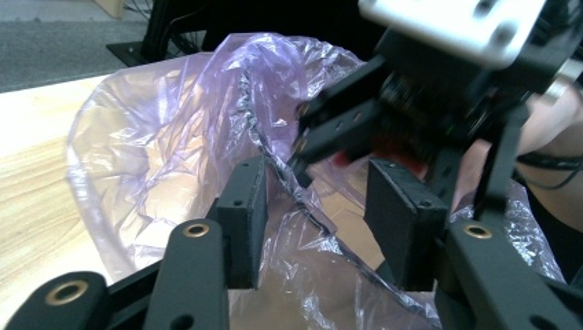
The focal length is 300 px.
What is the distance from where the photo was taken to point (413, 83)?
0.473ft

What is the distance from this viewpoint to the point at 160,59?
157.3cm

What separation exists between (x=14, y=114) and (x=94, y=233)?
17.9 cm

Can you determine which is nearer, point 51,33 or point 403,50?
point 403,50

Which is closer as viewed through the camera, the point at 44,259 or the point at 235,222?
the point at 235,222

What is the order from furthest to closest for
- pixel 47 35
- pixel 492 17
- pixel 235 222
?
pixel 47 35 > pixel 492 17 > pixel 235 222

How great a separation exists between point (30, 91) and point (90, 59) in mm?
1269

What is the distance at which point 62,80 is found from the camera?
1241 mm

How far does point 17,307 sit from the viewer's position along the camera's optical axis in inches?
9.32

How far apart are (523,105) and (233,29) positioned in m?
1.480

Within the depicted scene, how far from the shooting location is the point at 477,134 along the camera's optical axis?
138mm

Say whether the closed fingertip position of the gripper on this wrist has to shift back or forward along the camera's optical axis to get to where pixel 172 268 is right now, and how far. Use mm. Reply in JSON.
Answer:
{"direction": "back", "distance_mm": 58}

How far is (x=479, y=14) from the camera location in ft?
0.331

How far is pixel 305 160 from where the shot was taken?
0.160 m

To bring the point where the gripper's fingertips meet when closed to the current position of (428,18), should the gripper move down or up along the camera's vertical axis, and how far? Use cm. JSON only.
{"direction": "up", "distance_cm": 6.2}

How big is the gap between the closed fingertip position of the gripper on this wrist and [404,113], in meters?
0.066

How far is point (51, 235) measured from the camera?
0.279 metres

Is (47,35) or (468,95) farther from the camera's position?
(47,35)

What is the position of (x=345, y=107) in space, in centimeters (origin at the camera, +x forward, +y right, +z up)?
(17.0, 3.1, 3.3)

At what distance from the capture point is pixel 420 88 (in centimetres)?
14.4

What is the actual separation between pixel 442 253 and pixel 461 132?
0.085 metres

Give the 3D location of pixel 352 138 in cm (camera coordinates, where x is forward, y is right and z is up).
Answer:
(16.0, 3.3, 1.4)

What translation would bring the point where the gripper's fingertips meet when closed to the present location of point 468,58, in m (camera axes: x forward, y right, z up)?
(0.003, 0.060, 0.049)

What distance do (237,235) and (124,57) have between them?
175.4 cm

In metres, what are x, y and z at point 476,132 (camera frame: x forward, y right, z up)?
(0.137, 0.086, 0.015)

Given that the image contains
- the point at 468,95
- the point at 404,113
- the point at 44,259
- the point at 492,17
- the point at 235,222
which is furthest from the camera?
the point at 44,259

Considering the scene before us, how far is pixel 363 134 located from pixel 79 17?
1.978 metres
